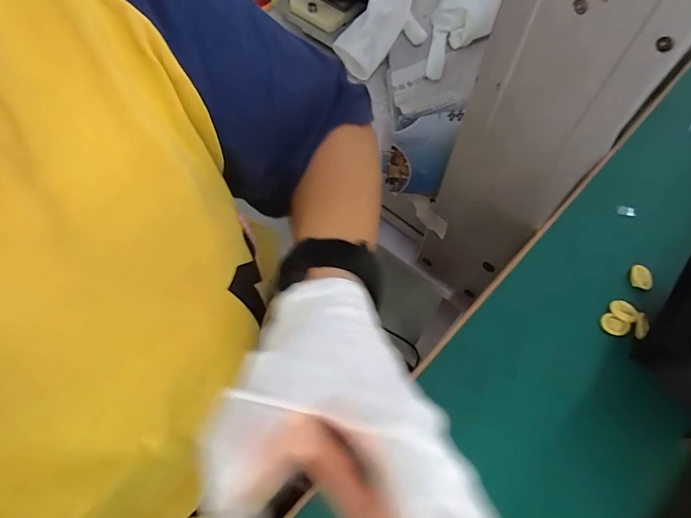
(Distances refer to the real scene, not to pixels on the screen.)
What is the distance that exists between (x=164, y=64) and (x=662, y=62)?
25.6 cm

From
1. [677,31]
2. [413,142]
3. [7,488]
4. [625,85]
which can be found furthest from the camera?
[413,142]

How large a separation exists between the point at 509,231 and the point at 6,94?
14.99 inches

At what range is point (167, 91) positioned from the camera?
186 millimetres

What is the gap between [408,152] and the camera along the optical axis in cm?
42.1

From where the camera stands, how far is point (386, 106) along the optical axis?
506 millimetres

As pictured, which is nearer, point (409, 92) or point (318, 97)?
point (318, 97)

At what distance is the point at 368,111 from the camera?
1.031ft

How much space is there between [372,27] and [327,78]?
0.849 ft

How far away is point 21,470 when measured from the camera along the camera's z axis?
0.528 feet

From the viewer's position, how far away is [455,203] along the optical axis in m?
0.432

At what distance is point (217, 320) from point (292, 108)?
0.441 feet

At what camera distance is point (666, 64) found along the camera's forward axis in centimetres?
21.8

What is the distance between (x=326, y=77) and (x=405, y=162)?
0.175 m

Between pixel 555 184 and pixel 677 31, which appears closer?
pixel 677 31

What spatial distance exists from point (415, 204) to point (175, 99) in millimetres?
353

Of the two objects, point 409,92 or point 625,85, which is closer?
point 625,85

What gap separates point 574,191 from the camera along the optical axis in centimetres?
32.8

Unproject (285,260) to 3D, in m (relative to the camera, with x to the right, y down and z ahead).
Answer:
(-0.035, 0.001, 0.235)

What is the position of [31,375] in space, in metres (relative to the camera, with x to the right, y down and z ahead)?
(-0.127, 0.047, 0.163)

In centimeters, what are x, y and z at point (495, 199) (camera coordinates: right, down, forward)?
(14.8, -5.8, 39.7)

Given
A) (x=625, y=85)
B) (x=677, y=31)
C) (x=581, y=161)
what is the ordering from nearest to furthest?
1. (x=677, y=31)
2. (x=625, y=85)
3. (x=581, y=161)

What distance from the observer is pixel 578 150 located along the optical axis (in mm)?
307
